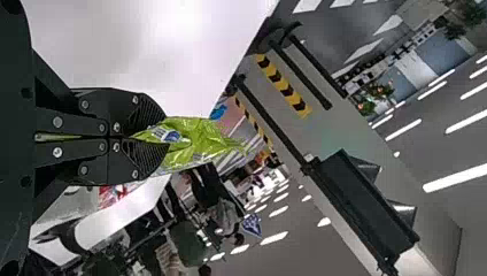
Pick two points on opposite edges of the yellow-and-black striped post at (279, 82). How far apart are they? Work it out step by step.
Physical size ≈ 79.3 cm
Endpoints: (256, 55), (307, 114)
Size in the image = √((307 - 256)² + (114 - 55)²) = 78 px
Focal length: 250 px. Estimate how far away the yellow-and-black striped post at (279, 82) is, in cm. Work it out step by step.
Distance = focal length × physical size / size in the image = 250 × 79.3 / 78 = 254.2 cm
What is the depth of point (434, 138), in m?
5.40
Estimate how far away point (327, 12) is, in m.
2.80
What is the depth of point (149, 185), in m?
1.22
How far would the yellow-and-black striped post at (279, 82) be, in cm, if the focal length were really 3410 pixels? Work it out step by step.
Distance = focal length × physical size / size in the image = 3410 × 79.3 / 78 = 3466.8 cm
